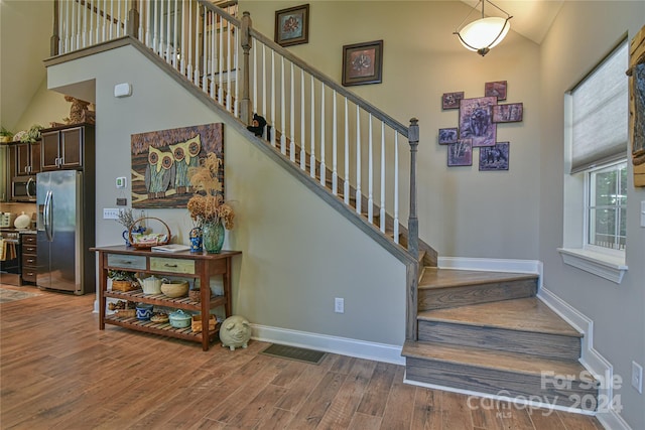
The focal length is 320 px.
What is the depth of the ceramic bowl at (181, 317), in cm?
284.4
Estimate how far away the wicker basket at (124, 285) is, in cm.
313.5
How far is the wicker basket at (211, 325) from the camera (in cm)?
276.8
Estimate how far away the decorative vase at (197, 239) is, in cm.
287.5
